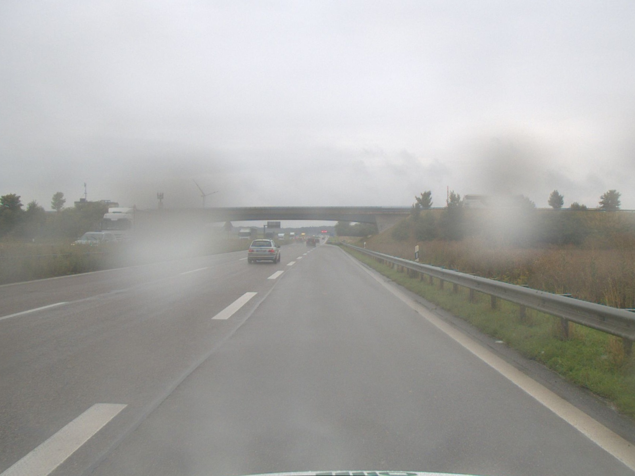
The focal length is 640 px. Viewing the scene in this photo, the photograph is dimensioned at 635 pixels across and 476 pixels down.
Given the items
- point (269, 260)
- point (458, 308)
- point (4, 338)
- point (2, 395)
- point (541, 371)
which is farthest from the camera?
point (269, 260)

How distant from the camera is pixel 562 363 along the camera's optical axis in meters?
7.76

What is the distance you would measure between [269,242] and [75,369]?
97.6 feet

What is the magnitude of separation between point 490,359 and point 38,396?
5.38m

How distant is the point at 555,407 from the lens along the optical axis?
5946 millimetres

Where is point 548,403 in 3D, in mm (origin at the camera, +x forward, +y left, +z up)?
(6070, -2201, -1508)

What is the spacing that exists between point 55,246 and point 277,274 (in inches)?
393

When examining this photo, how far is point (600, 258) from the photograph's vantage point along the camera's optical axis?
54.1 ft

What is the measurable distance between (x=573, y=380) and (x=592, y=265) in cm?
953

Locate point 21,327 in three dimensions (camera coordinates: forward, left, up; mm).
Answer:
(10822, 4936, -1417)

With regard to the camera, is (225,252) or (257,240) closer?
(257,240)

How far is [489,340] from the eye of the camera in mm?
10072

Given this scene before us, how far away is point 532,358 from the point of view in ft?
27.6

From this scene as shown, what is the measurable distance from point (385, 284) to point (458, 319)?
10.7 metres

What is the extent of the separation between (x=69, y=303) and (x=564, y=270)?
41.9 feet

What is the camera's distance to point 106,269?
1153 inches

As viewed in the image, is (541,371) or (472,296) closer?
(541,371)

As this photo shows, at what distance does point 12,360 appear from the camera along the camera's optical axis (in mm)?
7869

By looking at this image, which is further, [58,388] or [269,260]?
[269,260]

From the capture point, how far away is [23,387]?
6.43 meters

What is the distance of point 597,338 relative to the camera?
9.39 m

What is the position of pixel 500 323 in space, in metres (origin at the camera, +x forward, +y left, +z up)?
(10.95, -3.15, -1.40)

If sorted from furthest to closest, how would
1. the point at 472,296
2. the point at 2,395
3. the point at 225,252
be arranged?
the point at 225,252 → the point at 472,296 → the point at 2,395
